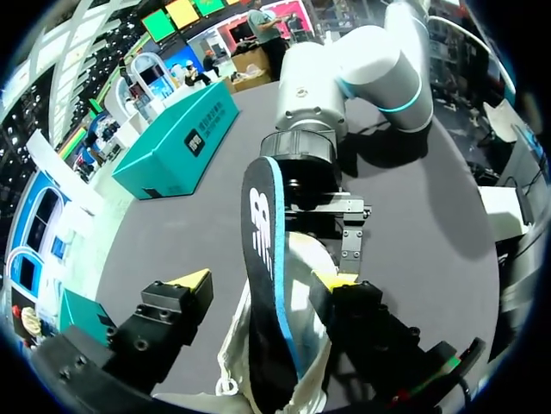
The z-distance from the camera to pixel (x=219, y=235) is 12.1 in.
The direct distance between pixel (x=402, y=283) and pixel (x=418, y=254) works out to 1.8 in.
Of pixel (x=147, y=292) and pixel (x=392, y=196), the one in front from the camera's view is pixel (x=147, y=292).
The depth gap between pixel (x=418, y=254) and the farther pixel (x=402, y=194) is 2.1 in.
